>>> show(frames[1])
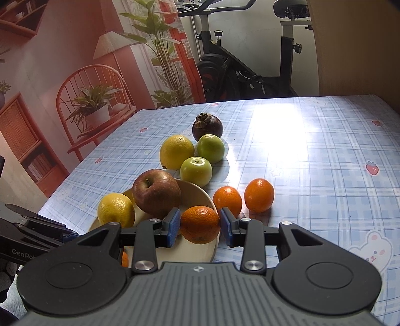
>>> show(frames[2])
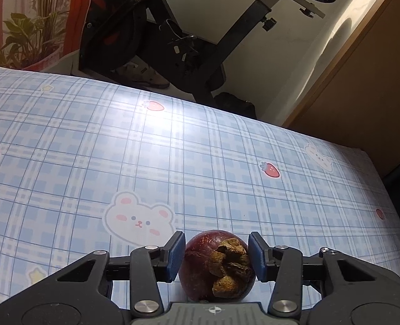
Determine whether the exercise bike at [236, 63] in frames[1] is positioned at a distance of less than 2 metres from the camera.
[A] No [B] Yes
B
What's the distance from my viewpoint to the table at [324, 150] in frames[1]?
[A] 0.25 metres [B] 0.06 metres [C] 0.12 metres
A
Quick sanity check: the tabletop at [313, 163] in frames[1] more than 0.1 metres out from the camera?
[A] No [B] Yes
B
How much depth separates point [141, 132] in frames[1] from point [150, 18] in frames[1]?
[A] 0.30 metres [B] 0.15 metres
A
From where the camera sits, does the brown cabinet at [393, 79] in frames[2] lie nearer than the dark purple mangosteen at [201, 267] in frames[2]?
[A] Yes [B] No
B
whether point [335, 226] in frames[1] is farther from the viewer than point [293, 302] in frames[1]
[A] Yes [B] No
A
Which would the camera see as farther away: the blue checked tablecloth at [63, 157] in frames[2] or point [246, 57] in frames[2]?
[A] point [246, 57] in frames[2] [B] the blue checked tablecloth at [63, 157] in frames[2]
A
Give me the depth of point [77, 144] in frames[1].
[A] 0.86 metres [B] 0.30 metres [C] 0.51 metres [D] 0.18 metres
A
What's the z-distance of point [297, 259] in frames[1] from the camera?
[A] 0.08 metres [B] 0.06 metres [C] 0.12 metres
B
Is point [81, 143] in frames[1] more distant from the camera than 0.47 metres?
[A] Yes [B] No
A
